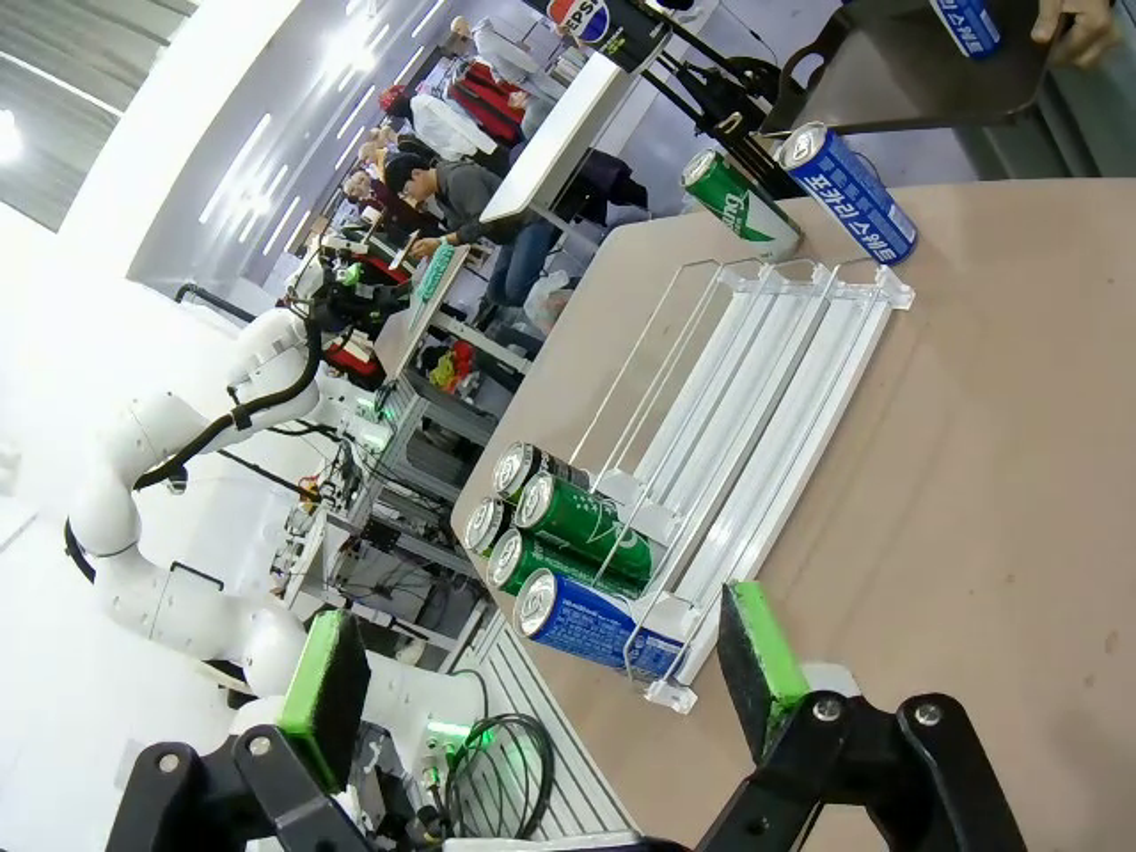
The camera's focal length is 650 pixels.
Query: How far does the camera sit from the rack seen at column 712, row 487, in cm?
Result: 55.7
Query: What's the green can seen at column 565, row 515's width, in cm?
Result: 4.6
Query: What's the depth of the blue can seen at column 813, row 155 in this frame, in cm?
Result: 42.7
